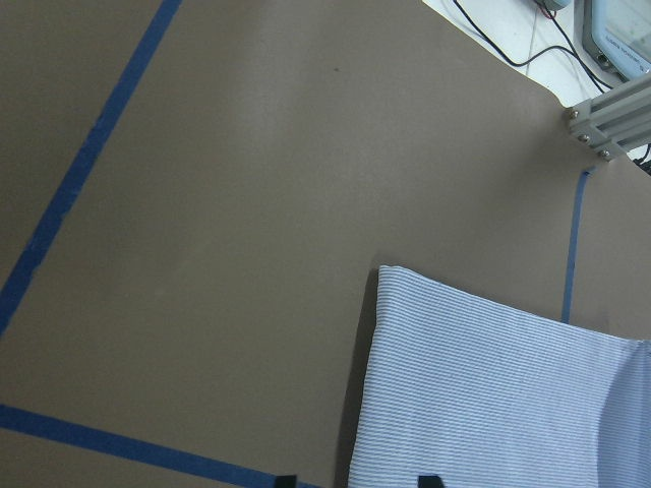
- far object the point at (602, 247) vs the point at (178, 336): point at (602, 247)
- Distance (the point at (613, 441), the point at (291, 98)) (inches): 15.7
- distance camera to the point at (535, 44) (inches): 26.3
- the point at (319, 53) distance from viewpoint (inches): 13.9
